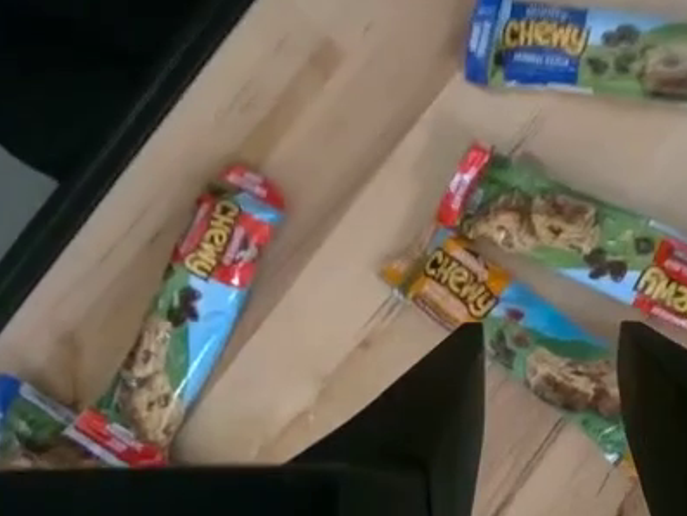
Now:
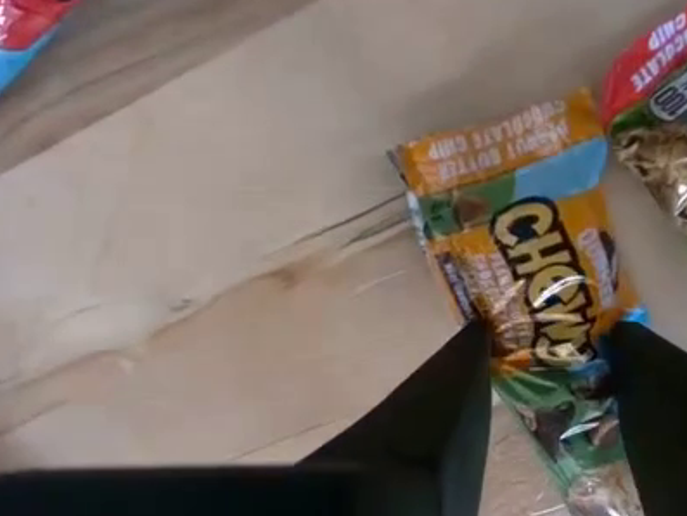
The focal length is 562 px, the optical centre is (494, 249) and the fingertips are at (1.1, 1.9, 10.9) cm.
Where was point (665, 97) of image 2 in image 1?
[470, 206]
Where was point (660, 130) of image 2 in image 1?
[475, 217]
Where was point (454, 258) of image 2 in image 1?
[419, 299]
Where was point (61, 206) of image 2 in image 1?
[269, 352]
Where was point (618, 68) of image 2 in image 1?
[443, 206]
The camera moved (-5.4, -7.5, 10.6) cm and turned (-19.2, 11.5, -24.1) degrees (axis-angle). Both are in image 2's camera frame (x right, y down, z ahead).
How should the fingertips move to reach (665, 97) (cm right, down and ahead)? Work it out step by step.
Same point in image 1: (470, 206)
Lens distortion: small
Corrected for the turn = (470, 206) rotated by (19.2, -11.5, 24.1) degrees = (414, -27)
Parallax in x = 414 - 665 = -251 px
Pixels from centre = 414 - 494 = -80 px
Depth = (focal length · move right - pixels from centre · move ahead) / parallax = (562 · (-5.4) - (-80) · 10.6) / (-251) = (-3034.8 - (-848)) / (-251) = -2186.8 / (-251) = 8.7 cm
Right of the camera = (x - centre x) · depth / focal length = (665 - 494) · 8.7 / 562 = 2.6 cm
Down from the camera = (y - centre y) · depth / focal length = (97 - 249) · 8.7 / 562 = -2.4 cm
Offset = (right, down, depth) - fingertips = (2.6, -2.4, 8.7) - (1.1, 1.9, 10.9) = (1.5, -4.3, -2.2) cm
If I closed now, would that point be between the fingertips? no
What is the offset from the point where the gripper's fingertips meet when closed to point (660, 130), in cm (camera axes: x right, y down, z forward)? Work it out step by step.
Same point in image 1: (475, 217)
Lens distortion: small
Corrected for the turn = (475, 217) rotated by (19.2, -11.5, 24.1) degrees = (415, -12)
Parallax in x = 415 - 660 = -245 px
Pixels from centre = 415 - 494 = -79 px
Depth = (focal length · move right - pixels from centre · move ahead) / parallax = (562 · (-5.4) - (-79) · 10.6) / (-245) = (-3034.8 - (-837.4)) / (-245) = -2197.4 / (-245) = 9.0 cm
Right of the camera = (x - centre x) · depth / focal length = (660 - 494) · 9.0 / 562 = 2.7 cm
Down from the camera = (y - centre y) · depth / focal length = (130 - 249) · 9.0 / 562 = -1.9 cm
Offset = (right, down, depth) - fingertips = (2.7, -1.9, 9.0) - (1.1, 1.9, 10.9) = (1.6, -3.8, -1.9) cm
If I closed now, would that point be between the fingertips? no
